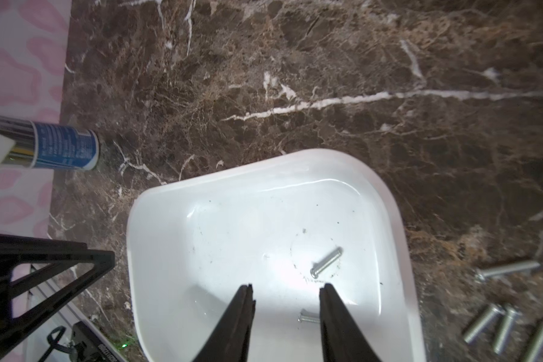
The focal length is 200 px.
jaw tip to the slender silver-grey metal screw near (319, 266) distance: 0.103 m
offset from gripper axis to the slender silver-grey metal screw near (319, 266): right by 0.034 m / down by 0.063 m
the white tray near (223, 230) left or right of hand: left
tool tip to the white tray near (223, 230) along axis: 0.124 m
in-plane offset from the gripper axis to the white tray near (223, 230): left by 0.070 m / down by 0.065 m
